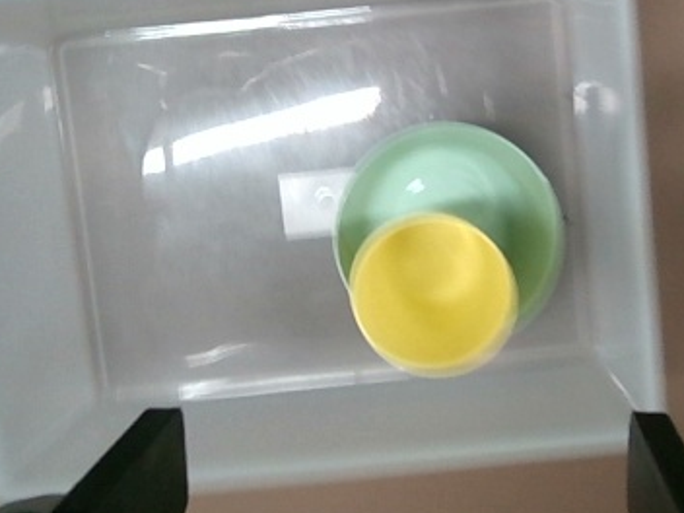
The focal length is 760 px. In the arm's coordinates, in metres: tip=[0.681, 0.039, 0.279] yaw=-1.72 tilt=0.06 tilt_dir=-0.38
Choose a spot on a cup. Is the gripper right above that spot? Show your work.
Cup: pixel (434, 292)
Going straight down, the gripper lands at: (429, 289)
Error right in the picture ≈ 0.002 m
Error up in the picture ≈ -0.002 m
Picture right, in the arm's axes = (cos(yaw), sin(yaw)) = (cos(-1.72), sin(-1.72)) = (-0.149, -0.989)
Picture up, in the arm's axes = (-sin(yaw), cos(yaw)) = (0.989, -0.149)
Move = error right × picture right + error up × picture up = 0.002 × (-0.149, -0.989) + (-0.002) × (0.989, -0.149) = (-0.002, -0.002) m
Target = tip + move = (0.681, 0.039) + (-0.002, -0.002) = (0.679, 0.037) m
Length of the move = √((-0.002)² + (-0.002)²) = 0.003 m
Lined up (within 0.02 m)? 0.003 < 0.02, so yes
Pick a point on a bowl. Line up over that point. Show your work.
Bowl: pixel (478, 195)
Going straight down, the gripper lands at: (429, 289)
Error right in the picture ≈ 0.027 m
Error up in the picture ≈ 0.041 m
Picture right, in the arm's axes = (cos(yaw), sin(yaw)) = (cos(-1.72), sin(-1.72)) = (-0.149, -0.989)
Picture up, in the arm's axes = (-sin(yaw), cos(yaw)) = (0.989, -0.149)
Move = error right × picture right + error up × picture up = 0.027 × (-0.149, -0.989) + 0.041 × (0.989, -0.149) = (0.037, -0.033) m
Target = tip + move = (0.681, 0.039) + (0.037, -0.033) = (0.718, 0.006) m
Length of the move = √(0.037² + (-0.033)²) = 0.050 m
Lined up before moving (within 0.02 m)? 0.050 ≥ 0.02, so no
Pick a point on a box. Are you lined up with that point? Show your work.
Box: pixel (4, 245)
Going straight down, the gripper lands at: (429, 289)
Error right in the picture ≈ -0.212 m
Error up in the picture ≈ 0.025 m
Picture right, in the arm's axes = (cos(yaw), sin(yaw)) = (cos(-1.72), sin(-1.72)) = (-0.149, -0.989)
Picture up, in the arm's axes = (-sin(yaw), cos(yaw)) = (0.989, -0.149)
Move = error right × picture right + error up × picture up = -0.212 × (-0.149, -0.989) + 0.025 × (0.989, -0.149) = (0.056, 0.206) m
Target = tip + move = (0.681, 0.039) + (0.056, 0.206) = (0.737, 0.245) m
Length of the move = √(0.056² + 0.206²) = 0.213 m
Lined up (within 0.02 m)? 0.213 ≥ 0.02, so no
